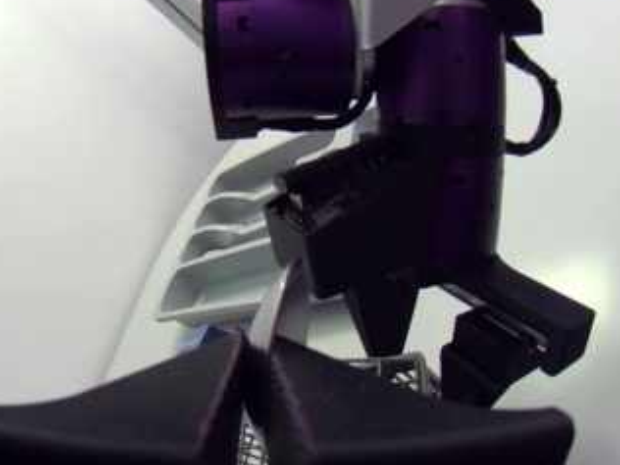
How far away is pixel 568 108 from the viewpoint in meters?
0.389

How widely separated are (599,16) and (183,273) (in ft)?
2.197

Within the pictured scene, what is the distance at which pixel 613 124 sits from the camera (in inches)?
13.39

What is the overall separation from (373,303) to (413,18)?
154 millimetres

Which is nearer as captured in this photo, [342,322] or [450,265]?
[450,265]

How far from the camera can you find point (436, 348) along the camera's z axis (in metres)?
0.352

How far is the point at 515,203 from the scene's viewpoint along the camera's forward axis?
14.97 inches

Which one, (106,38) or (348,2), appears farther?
(106,38)

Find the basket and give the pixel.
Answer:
[399, 377]

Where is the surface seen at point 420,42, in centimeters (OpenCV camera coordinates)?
(4.2, -6.8, 14.8)

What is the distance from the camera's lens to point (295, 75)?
144 millimetres

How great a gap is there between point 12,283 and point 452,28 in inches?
30.44

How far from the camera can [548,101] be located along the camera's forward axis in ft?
0.633

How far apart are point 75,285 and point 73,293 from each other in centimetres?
1.6

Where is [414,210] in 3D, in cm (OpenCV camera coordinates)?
(3.9, -0.8, 16.1)

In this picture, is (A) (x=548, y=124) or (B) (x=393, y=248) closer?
(B) (x=393, y=248)

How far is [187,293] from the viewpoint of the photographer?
636 mm

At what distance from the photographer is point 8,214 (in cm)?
66.7

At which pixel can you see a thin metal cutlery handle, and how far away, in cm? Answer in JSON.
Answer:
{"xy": [271, 322], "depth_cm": 9.9}
